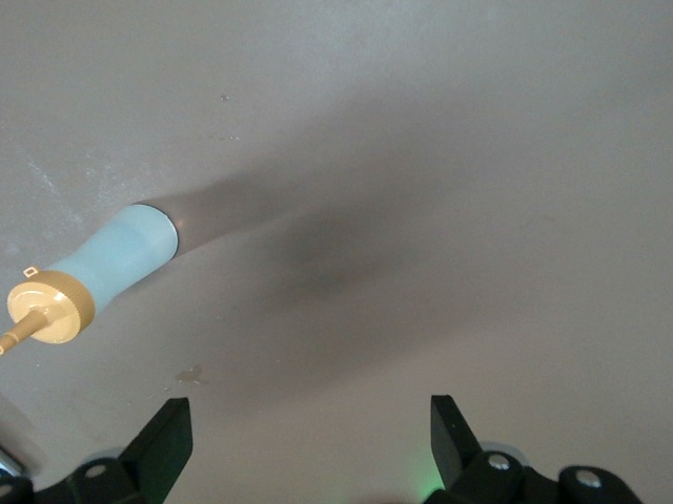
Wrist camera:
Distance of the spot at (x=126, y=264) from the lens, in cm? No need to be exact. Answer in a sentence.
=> The camera sees the spot at (x=126, y=264) at a depth of 36 cm.
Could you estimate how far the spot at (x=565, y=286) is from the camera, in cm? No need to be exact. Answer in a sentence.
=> The spot at (x=565, y=286) sits 44 cm from the camera.
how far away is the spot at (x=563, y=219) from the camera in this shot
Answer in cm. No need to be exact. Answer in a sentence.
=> In camera coordinates, the spot at (x=563, y=219) has a depth of 41 cm.
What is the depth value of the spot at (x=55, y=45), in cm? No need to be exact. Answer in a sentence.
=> In this image, the depth of the spot at (x=55, y=45) is roughly 36 cm.
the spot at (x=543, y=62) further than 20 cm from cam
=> yes
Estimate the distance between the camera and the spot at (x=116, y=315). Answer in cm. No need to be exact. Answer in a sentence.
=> The spot at (x=116, y=315) is at a depth of 48 cm.
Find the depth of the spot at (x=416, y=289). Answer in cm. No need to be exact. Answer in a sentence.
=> From the lens, the spot at (x=416, y=289) is about 45 cm away.
